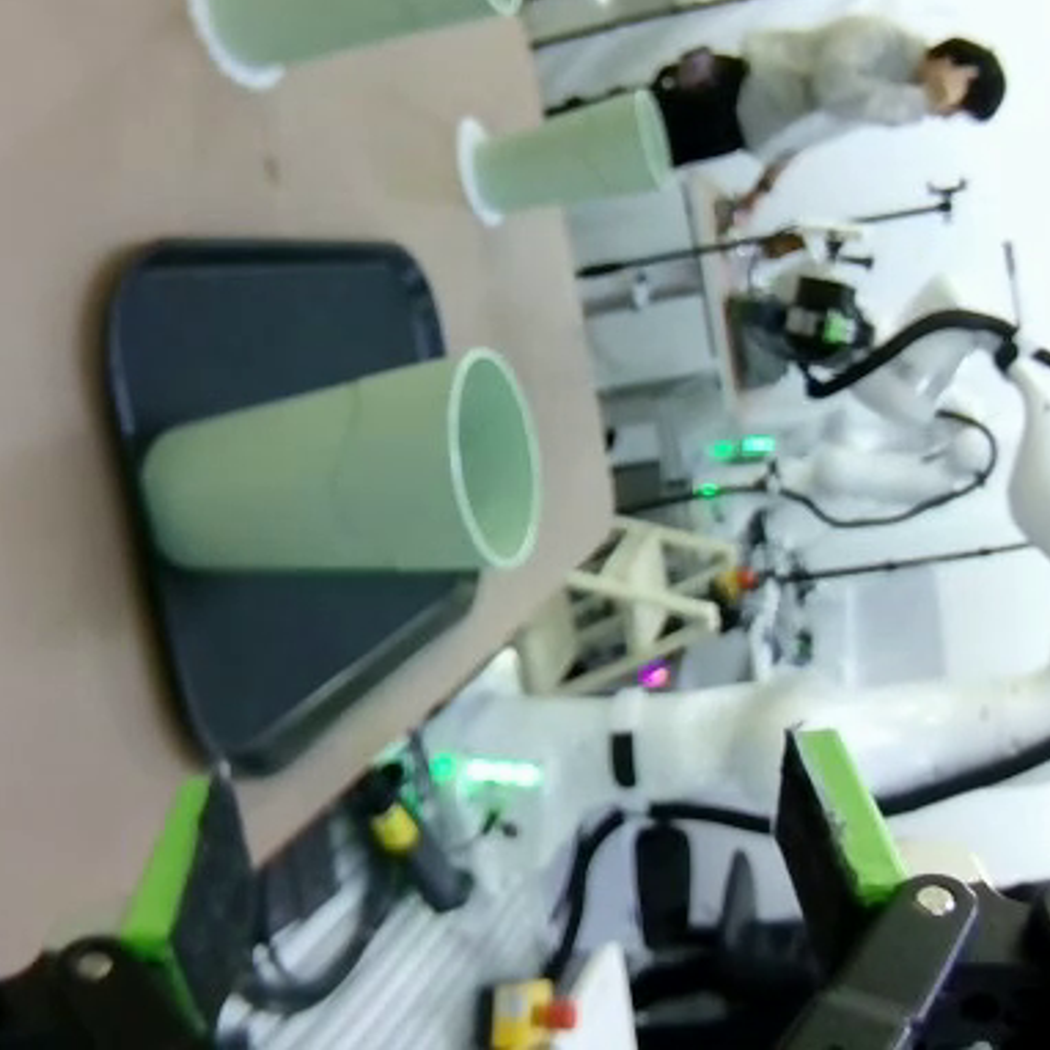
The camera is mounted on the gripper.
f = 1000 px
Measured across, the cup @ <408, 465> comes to 73 mm.
